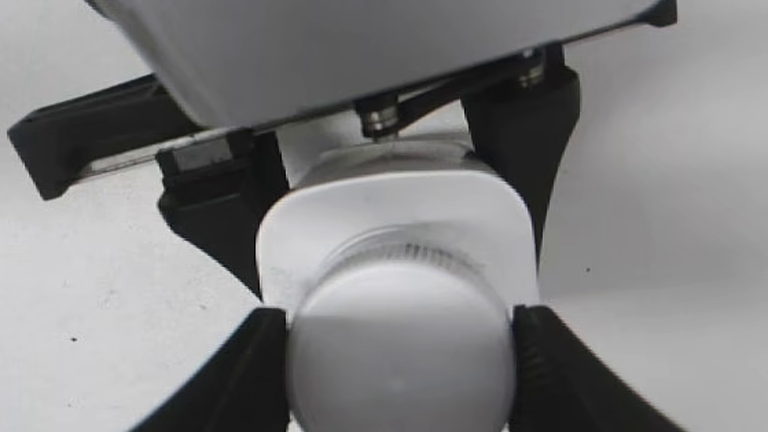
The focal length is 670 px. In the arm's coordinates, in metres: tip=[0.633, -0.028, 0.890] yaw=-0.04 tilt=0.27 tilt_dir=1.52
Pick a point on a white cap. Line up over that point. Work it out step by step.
White cap: at (399, 370)
Spot straight below the gripper: (401, 359)
Gap right in the picture ≈ -0.001 m
Gap up in the picture ≈ 0.002 m
Picture right, in the arm's axes = (cos(yaw), sin(yaw)) = (cos(-0.04), sin(-0.04)) = (0.999, -0.040)
Picture up, in the arm's axes = (-sin(yaw), cos(yaw)) = (0.040, 0.999)
Move = gap right × picture right + gap up × picture up = -0.001 × (0.999, -0.040) + 0.002 × (0.040, 0.999) = (-0.001, 0.002) m
Target = tip + move = (0.633, -0.028) + (-0.001, 0.002) = (0.632, -0.026) m
Length of the move = √((-0.001)² + 0.002²) = 0.002 m
Lined up already (within 0.02 m)? 0.002 < 0.02, so yes
